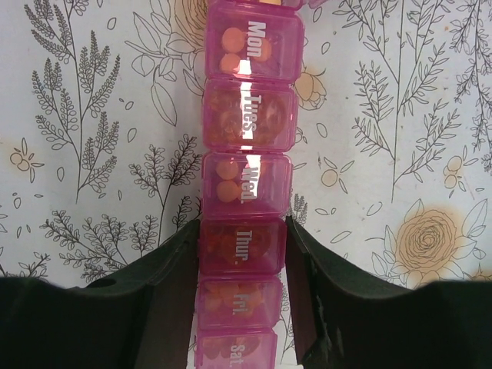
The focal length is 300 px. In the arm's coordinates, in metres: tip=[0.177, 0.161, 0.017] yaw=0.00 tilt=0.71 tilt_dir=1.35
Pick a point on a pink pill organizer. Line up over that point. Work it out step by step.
Pink pill organizer: at (224, 349)
Going straight down, the gripper lands at: (243, 226)
Error right in the picture ~ -0.012 m
Error up in the picture ~ -0.056 m
Picture right, in the arm's axes = (cos(yaw), sin(yaw)) = (cos(0.00), sin(0.00)) = (1.000, 0.000)
Picture up, in the arm's axes = (-sin(yaw), cos(yaw)) = (0.000, 1.000)
Move = error right * picture right + error up * picture up = -0.012 * (1.000, 0.000) + (-0.056) * (0.000, 1.000) = (-0.012, -0.056) m
New position = tip + move = (0.177, 0.161) + (-0.012, -0.056) = (0.165, 0.105) m
Length of the move = sqrt((-0.012)**2 + (-0.056)**2) = 0.057 m
Lined up before the move (within 0.02 m)? 0.057 >= 0.02, so no
